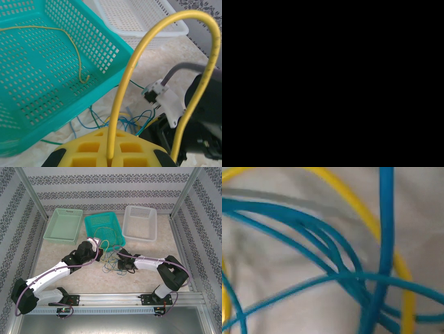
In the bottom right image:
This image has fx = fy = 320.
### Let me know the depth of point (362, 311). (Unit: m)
0.090 meters

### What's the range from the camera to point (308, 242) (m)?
0.094 meters

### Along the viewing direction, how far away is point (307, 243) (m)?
0.094 meters

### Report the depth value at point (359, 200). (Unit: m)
0.087 meters

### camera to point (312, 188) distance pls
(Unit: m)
0.093 meters

